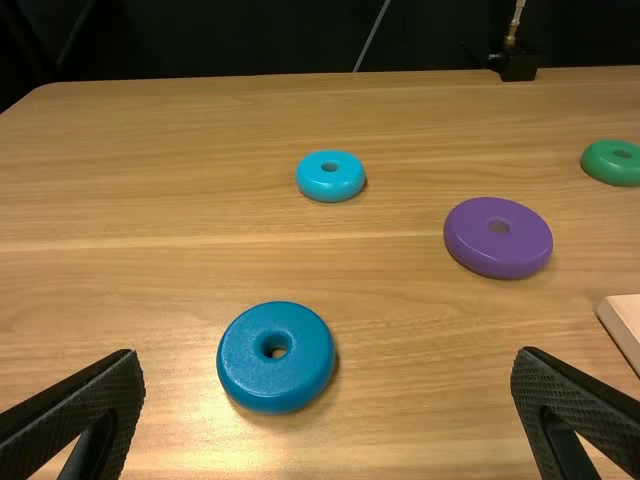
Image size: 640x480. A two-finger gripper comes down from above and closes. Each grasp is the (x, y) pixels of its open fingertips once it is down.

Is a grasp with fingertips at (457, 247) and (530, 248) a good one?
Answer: No

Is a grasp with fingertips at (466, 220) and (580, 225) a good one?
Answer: No

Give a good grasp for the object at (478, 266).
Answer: [[435, 224], [556, 264]]

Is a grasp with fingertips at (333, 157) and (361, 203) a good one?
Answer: Yes

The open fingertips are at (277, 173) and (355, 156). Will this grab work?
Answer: No

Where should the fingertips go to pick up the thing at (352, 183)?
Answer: [[284, 182], [375, 181]]

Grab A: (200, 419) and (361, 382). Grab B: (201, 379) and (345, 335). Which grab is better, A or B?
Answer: B

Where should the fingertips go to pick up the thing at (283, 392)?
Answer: [[201, 379], [350, 344]]

